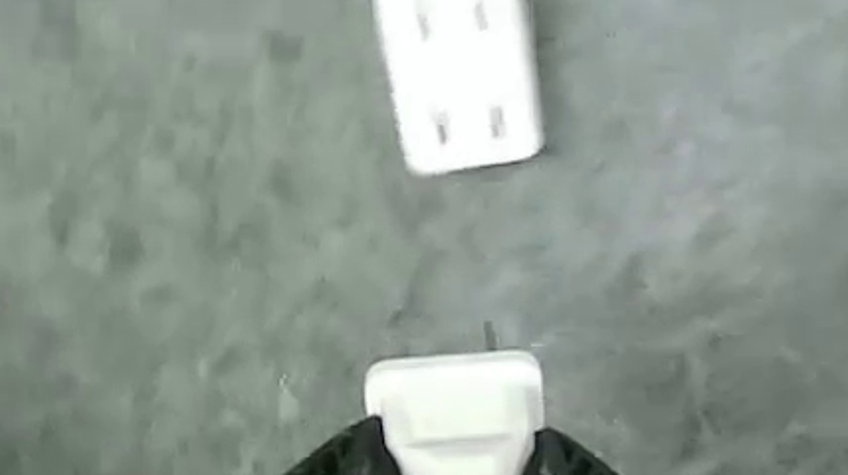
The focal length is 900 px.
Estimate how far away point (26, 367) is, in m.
0.224
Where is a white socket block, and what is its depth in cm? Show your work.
Location: (456, 34)
Endpoints: (378, 41), (530, 15)
Size in the image = sqrt((530 - 378)**2 + (41 - 15)**2) = 154 px
Real size ~ 3.5 cm
Depth = focal length * real size / size in the image = 900 * 3.5 / 154 = 20.5 cm
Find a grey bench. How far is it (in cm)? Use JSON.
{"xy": [817, 236], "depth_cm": 24.1}
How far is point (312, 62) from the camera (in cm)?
20.9
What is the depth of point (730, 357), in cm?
25.1
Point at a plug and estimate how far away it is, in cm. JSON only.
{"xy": [454, 404], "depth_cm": 13.1}
